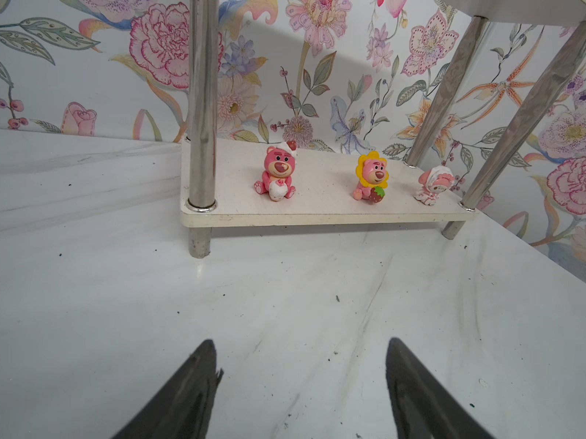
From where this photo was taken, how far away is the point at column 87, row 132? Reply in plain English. It's roughly 47.8 cm from the lens.
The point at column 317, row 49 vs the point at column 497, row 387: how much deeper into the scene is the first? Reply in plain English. 30.5 cm farther.
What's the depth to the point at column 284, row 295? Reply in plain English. It's about 28.3 cm away.
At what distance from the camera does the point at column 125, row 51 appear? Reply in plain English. Somewhere near 43.7 cm.
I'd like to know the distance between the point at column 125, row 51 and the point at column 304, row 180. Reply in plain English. I'd say 38.9 cm.
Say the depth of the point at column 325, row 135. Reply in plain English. It's 69.9 cm away.
